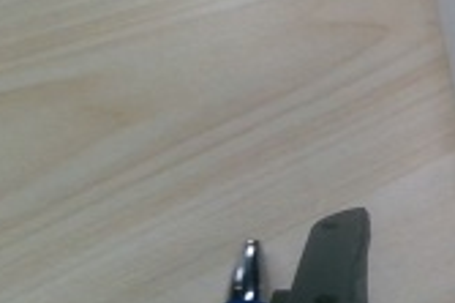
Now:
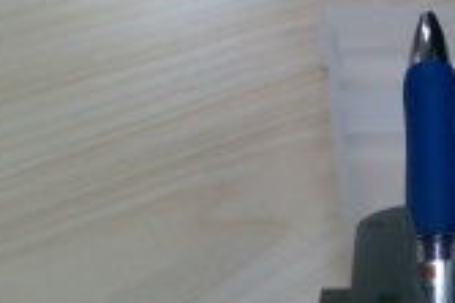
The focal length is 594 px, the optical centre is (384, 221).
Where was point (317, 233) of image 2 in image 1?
[417, 37]
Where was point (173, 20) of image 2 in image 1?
out of view
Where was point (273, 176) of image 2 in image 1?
out of view
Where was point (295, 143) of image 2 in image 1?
out of view
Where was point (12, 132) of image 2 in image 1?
out of view
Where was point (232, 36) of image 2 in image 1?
out of view
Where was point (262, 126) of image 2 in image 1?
out of view
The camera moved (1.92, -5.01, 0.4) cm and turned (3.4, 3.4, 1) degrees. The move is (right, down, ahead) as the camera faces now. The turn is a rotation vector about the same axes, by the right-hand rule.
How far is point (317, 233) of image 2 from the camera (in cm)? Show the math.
Same point in image 1: (417, 37)
Lens distortion: small
Corrected for the turn = (417, 37) rotated by (-3.4, -3.4, -1) degrees = (379, 75)
Disparity in y = 75 - 233 = -158 px
Pixels from centre = 75 - 221 = -146 px
Depth = (focal length * move down - pixels from centre * move ahead) / disparity = (594 * (-5.01) - (-146) * 0.4) / (-158) = (-2975.94 - (-58.4)) / (-158) = -2917.54 / (-158) = 18.5 cm
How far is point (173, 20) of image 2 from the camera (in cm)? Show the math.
Same point in image 1: out of view, so can't triangulate
Depth: about 21.9 cm
